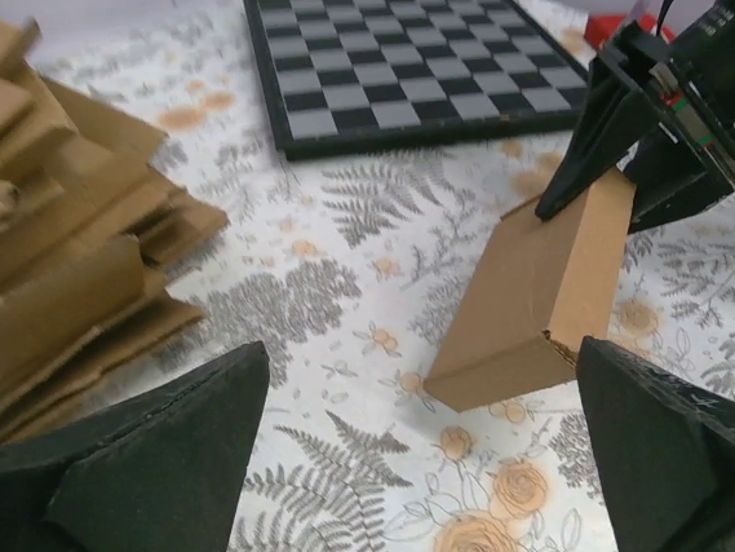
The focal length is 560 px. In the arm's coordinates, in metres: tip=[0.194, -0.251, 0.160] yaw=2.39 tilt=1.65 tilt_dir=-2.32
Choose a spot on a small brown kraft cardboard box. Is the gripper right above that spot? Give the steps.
Small brown kraft cardboard box: at (541, 286)
Spot straight below the gripper: (401, 550)
Gap right in the image ≈ 0.057 m
Gap up in the image ≈ 0.082 m
Image right, in the arm's axes = (cos(yaw), sin(yaw)) = (cos(2.39), sin(2.39)) = (-0.731, 0.683)
Image up, in the arm's axes = (-sin(yaw), cos(yaw)) = (-0.683, -0.731)
Move = gap right × image right + gap up × image up = 0.057 × (-0.731, 0.683) + 0.082 × (-0.683, -0.731) = (-0.098, -0.021) m
New position = tip + move = (0.194, -0.251) + (-0.098, -0.021) = (0.096, -0.272) m
Length of the move = √((-0.098)² + (-0.021)²) = 0.100 m
Lined up (within 0.02 m)? 0.100 ≥ 0.02, so no
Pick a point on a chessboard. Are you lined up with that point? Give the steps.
Chessboard: at (401, 69)
Spot straight below the gripper: (401, 550)
Gap right in the image ≈ -0.015 m
Gap up in the image ≈ 0.426 m
Image right, in the arm's axes = (cos(yaw), sin(yaw)) = (cos(2.39), sin(2.39)) = (-0.731, 0.683)
Image up, in the arm's axes = (-sin(yaw), cos(yaw)) = (-0.683, -0.731)
Move = gap right × image right + gap up × image up = -0.015 × (-0.731, 0.683) + 0.426 × (-0.683, -0.731) = (-0.280, -0.322) m
New position = tip + move = (0.194, -0.251) + (-0.280, -0.322) = (-0.086, -0.573) m
Length of the move = √((-0.280)² + (-0.322)²) = 0.427 m
Lined up (within 0.02 m)? 0.427 ≥ 0.02, so no
